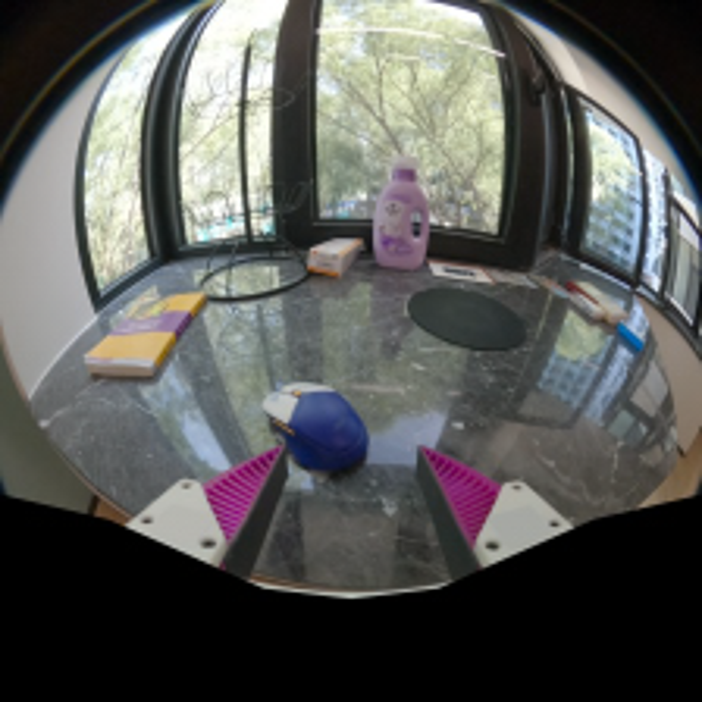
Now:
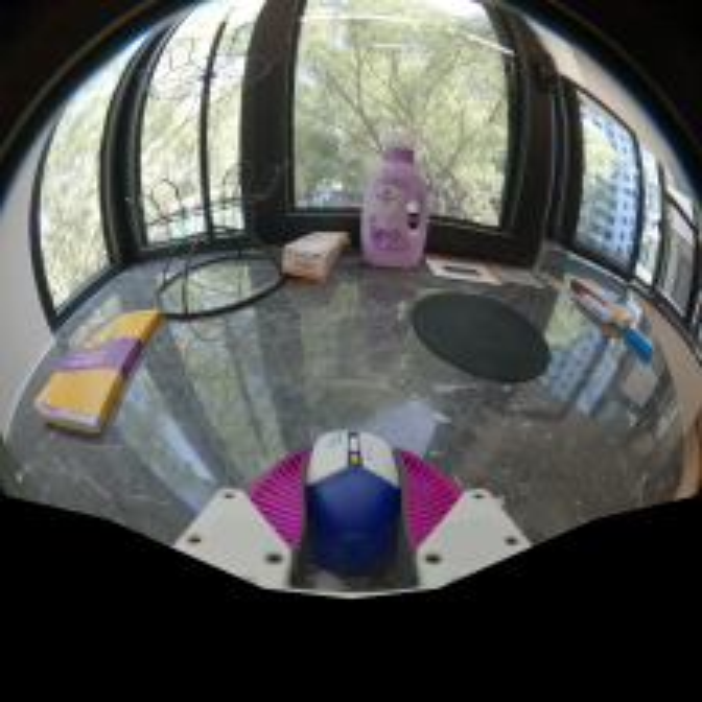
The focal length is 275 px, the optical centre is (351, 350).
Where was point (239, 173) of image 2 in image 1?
[270, 186]
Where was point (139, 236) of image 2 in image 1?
[178, 235]
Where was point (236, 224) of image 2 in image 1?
[267, 229]
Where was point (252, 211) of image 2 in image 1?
[282, 219]
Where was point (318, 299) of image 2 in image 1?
[335, 291]
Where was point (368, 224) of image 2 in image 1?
[378, 232]
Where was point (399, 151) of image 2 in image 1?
[403, 172]
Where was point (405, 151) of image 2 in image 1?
[408, 172]
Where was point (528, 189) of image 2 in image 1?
[521, 199]
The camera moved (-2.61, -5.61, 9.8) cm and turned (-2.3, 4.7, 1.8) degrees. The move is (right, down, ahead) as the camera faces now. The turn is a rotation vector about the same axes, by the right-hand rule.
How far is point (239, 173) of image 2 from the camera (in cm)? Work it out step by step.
Match in image 1: (270, 186)
Lens distortion: too large to triangulate
Depth by eye ~ 48.8 cm
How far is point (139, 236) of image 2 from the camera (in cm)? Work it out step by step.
Match in image 1: (178, 235)
Lens distortion: too large to triangulate
Depth by eye ~ 56.7 cm
